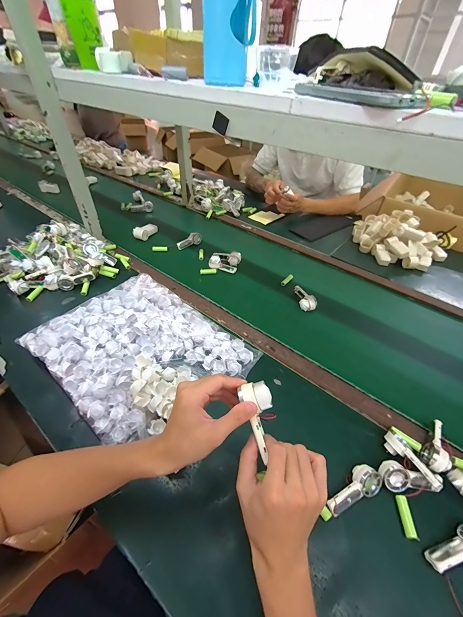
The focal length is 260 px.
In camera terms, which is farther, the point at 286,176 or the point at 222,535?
the point at 286,176

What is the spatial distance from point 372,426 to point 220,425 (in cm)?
34.2

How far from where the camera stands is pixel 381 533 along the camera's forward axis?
371 millimetres

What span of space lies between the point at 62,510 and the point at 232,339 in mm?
382

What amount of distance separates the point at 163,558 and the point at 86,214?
0.89 metres

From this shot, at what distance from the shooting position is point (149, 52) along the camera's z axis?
0.55 metres

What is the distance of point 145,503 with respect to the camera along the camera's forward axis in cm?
39.9

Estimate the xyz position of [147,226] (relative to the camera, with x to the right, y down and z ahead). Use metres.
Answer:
(-0.316, -0.310, 0.989)

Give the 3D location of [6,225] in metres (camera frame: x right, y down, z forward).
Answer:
(-1.008, -0.372, 1.174)

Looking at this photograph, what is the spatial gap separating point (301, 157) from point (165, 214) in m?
0.66

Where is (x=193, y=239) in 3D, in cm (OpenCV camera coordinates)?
(-13.7, -24.7, 94.2)

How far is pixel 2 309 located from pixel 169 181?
93.7 cm

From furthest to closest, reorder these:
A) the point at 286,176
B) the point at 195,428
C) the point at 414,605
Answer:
the point at 286,176 > the point at 414,605 > the point at 195,428

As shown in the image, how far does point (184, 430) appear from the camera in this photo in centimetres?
29.6

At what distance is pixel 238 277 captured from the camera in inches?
32.32

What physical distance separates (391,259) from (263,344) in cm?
56.7

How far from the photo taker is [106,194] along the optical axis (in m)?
1.38

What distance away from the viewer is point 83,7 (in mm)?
521

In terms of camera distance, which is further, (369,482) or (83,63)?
(83,63)

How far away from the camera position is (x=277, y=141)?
1.271 feet

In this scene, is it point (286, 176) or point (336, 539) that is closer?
point (336, 539)

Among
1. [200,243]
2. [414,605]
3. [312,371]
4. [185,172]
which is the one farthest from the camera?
[185,172]

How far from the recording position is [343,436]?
0.47 metres
